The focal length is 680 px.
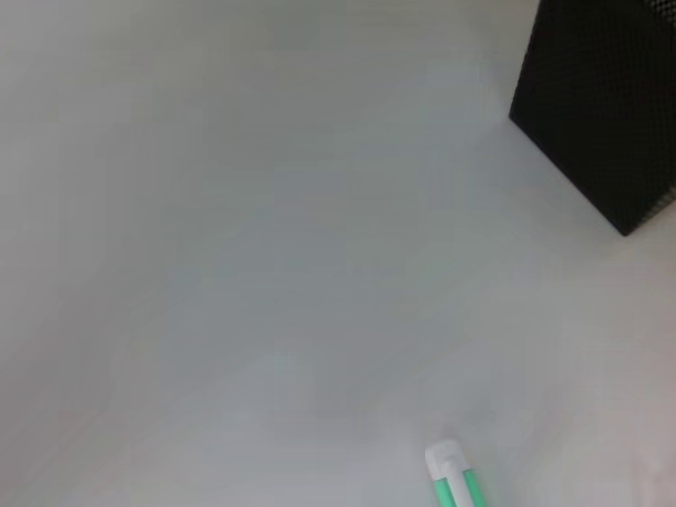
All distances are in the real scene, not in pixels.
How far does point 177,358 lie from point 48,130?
0.123 m

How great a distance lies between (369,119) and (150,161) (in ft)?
0.321

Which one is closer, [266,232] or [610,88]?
[610,88]

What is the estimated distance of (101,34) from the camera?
32.5cm

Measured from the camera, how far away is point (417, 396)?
10.22 inches

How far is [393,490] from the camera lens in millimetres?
251

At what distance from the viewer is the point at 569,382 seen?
0.255m

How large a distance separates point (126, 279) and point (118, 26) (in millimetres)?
125

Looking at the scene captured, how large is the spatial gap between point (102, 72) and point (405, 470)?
0.221 metres

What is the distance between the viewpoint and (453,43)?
30.4 cm

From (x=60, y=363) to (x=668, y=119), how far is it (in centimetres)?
23.8

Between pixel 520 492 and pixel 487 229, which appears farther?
pixel 487 229

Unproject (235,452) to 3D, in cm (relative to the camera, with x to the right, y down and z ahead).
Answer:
(-3.9, 7.5, 26.1)

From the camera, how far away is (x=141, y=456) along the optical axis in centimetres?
26.4

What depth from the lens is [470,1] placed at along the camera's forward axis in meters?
0.310

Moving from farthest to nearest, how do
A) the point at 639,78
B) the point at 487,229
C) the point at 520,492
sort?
the point at 487,229 → the point at 520,492 → the point at 639,78

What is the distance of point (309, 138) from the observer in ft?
0.976

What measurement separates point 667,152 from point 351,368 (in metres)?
0.135

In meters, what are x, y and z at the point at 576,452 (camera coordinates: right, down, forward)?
(0.087, 0.072, 0.248)

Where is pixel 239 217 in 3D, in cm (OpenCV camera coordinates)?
(-4.2, -1.5, 29.0)

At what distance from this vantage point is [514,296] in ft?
0.877

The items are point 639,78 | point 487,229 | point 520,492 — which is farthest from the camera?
point 487,229
